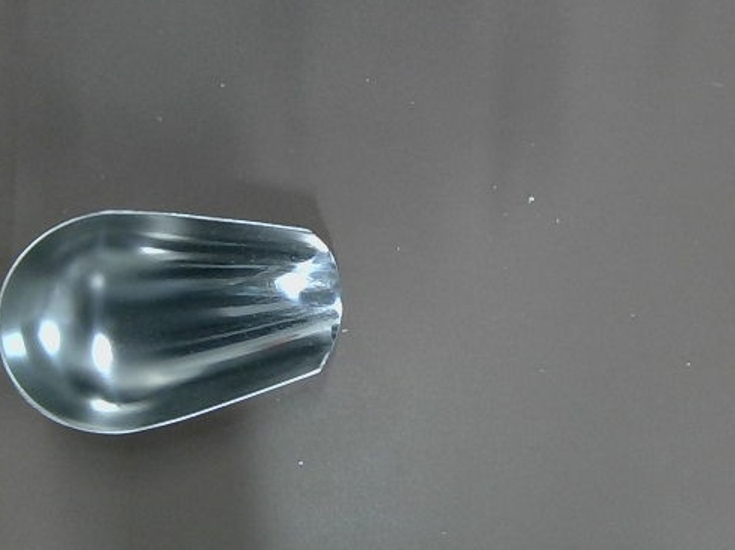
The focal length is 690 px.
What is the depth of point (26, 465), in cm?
34.2
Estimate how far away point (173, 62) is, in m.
0.328
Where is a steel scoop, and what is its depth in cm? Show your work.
Pixel: (141, 319)
Opposite edges: (126, 212), (126, 432)
Span in pixels = 432 − 212 = 220 px
Physical span ≈ 9.7 cm
Distance = focal length × physical span ÷ span in pixels = 690 × 9.7 ÷ 220 = 30.4 cm
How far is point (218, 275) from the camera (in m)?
0.323
